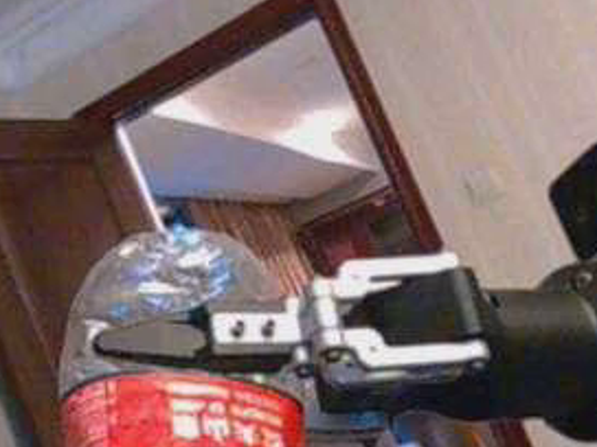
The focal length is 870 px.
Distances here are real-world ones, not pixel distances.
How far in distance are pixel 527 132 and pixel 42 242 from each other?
1302mm

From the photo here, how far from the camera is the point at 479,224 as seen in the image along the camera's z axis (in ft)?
7.696

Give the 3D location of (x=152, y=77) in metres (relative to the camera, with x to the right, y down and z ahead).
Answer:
(-0.447, -0.442, 2.638)

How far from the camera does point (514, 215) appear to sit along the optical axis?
2.316 m

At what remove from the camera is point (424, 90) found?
2.396 metres

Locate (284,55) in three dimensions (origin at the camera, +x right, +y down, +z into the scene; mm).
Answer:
(-52, -521, 2778)

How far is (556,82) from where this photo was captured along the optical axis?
228.8cm

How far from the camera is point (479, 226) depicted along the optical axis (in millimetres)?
2346

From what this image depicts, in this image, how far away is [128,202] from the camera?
269.3 cm

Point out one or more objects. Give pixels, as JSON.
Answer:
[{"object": "bottle", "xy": [178, 437]}]

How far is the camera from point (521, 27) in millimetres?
2314

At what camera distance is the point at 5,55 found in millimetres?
2793
